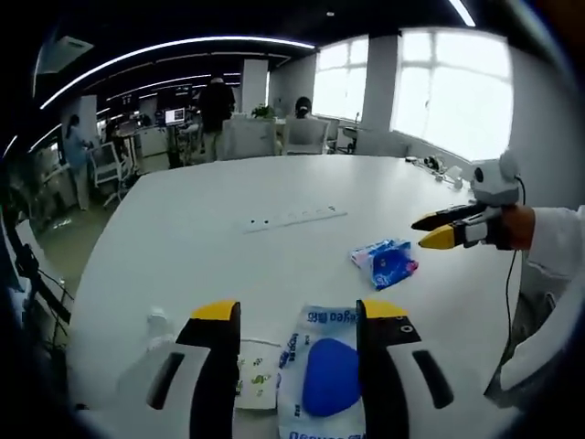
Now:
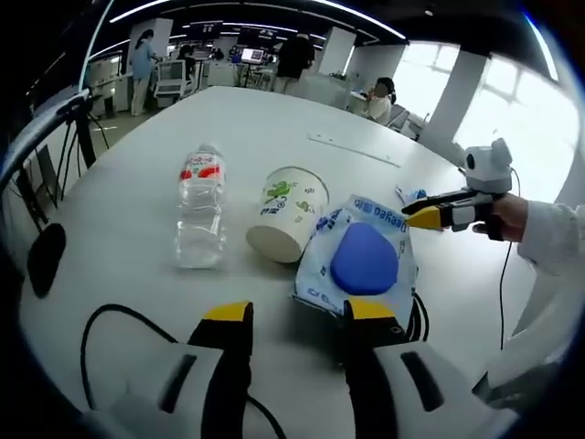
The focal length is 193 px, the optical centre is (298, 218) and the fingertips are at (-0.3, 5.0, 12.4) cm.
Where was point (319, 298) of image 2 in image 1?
[299, 437]
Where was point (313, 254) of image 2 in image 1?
[284, 401]
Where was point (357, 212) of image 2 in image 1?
[314, 327]
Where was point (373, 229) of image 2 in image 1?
[333, 340]
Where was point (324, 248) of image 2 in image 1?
[292, 389]
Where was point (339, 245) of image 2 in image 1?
[305, 375]
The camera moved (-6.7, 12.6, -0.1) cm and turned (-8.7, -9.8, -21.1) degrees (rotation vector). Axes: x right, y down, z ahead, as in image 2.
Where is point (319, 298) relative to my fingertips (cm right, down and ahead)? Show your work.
Match in image 1: (299, 437)
Lens distortion: too large to triangulate
Depth ~ 12.8 cm
Right of the camera ~ 1.4 cm
Down from the camera ~ 5.7 cm
Offset = (right, down, depth) - fingertips = (1.4, 5.7, 12.8) - (-0.3, 5.0, 12.4) = (1.7, 0.7, 0.4) cm
Between the fingers? yes
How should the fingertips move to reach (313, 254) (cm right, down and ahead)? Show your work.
Match in image 1: (284, 401)
Lens distortion: too large to triangulate
Depth ~ 17.1 cm
Right of the camera = (x - centre x) * depth / focal length = (313 - 298) * 17.1 / 193 = 1.3 cm
Down from the camera = (y - centre y) * depth / focal length = (254 - 218) * 17.1 / 193 = 3.2 cm
Offset = (right, down, depth) - fingertips = (1.3, 3.2, 17.1) - (-0.3, 5.0, 12.4) = (1.6, -1.8, 4.7) cm
Between the fingers? no
